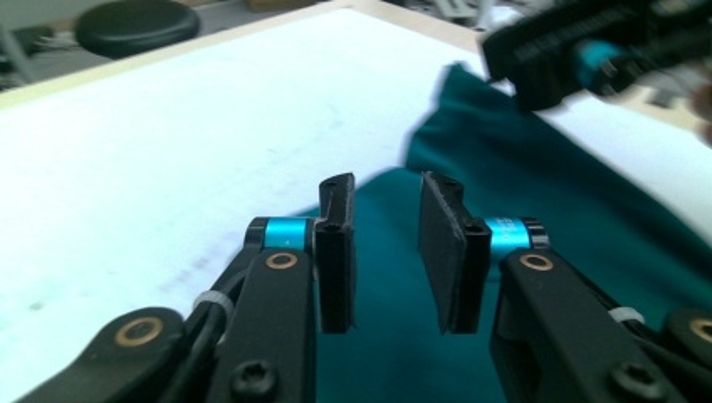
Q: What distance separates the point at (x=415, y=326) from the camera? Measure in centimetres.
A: 17.0 cm.
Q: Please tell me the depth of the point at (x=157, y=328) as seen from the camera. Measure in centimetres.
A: 5.7 cm.
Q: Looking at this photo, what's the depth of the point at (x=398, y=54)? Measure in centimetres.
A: 38.8 cm.
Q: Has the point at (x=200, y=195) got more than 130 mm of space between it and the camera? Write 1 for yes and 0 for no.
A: 1
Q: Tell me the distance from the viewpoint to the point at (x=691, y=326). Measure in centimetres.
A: 6.0 cm.
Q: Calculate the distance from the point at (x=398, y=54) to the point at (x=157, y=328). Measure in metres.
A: 0.383 m.
